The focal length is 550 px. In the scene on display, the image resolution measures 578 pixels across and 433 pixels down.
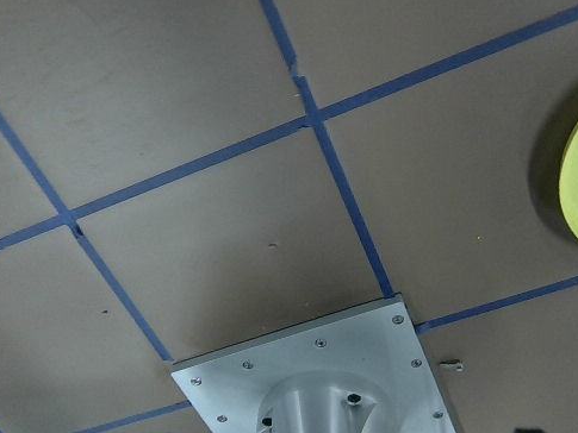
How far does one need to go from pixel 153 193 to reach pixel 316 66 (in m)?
0.18

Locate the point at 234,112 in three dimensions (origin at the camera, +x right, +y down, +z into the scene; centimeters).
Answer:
(-4.4, -8.3, 44.8)

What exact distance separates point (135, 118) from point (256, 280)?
0.601 feet

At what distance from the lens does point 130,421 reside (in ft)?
2.06

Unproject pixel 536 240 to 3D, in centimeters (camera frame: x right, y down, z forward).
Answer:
(22.4, 2.2, 49.3)

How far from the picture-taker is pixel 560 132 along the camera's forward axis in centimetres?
44.4

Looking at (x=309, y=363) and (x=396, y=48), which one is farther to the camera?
(x=309, y=363)

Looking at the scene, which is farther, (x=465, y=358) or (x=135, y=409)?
(x=135, y=409)

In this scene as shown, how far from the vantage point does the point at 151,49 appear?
0.43 meters

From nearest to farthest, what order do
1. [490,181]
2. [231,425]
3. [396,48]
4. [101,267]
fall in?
[396,48] < [490,181] < [101,267] < [231,425]

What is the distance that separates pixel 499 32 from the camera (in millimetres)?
411

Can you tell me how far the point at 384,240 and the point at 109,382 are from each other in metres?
0.34

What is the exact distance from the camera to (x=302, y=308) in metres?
0.54

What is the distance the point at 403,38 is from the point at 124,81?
0.710 ft

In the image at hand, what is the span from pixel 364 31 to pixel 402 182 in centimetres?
12.9

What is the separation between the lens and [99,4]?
0.41m

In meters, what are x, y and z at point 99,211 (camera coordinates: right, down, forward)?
(-0.169, -0.005, 0.496)

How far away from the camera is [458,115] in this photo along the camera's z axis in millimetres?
441

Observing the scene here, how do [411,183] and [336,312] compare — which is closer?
[411,183]

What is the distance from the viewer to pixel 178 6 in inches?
16.19

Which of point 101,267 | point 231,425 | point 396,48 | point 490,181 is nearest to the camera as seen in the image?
point 396,48

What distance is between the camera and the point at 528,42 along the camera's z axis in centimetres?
41.3

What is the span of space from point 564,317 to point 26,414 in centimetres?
59.3
